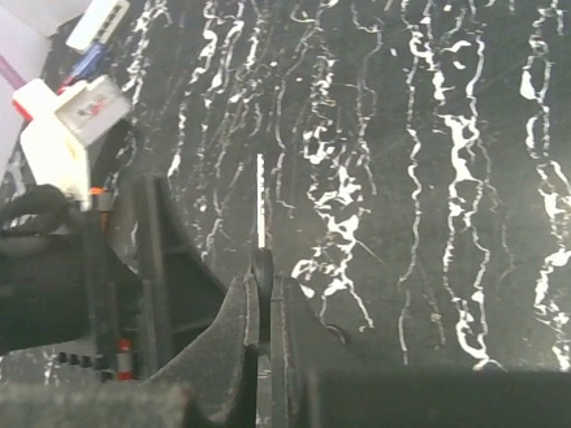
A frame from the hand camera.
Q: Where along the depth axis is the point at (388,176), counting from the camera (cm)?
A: Its depth is about 46.2 cm.
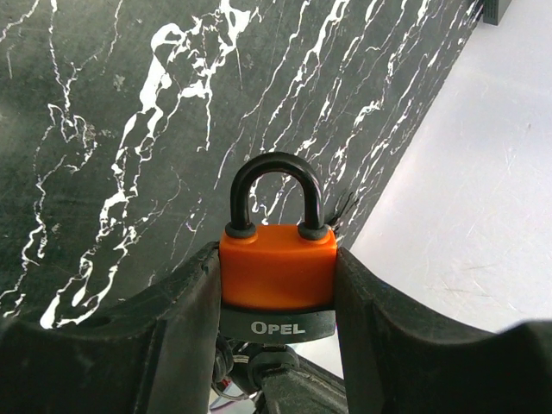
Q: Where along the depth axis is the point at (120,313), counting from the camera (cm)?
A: Its depth is about 8.2 cm.
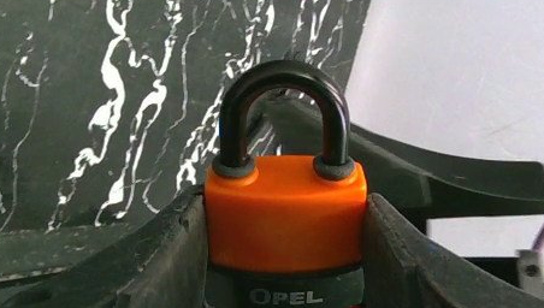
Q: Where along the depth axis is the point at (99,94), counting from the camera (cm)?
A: Its depth is about 34.2 cm.
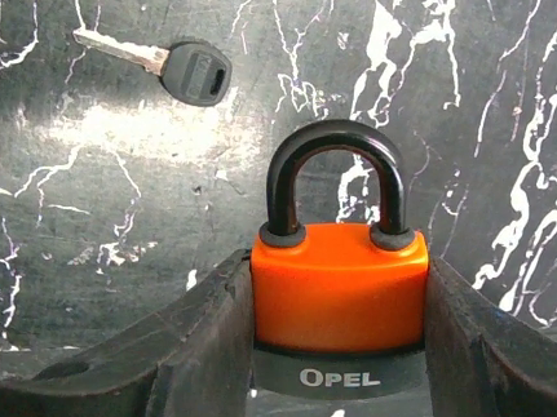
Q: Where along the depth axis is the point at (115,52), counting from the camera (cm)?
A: Its depth is about 23.2 cm.
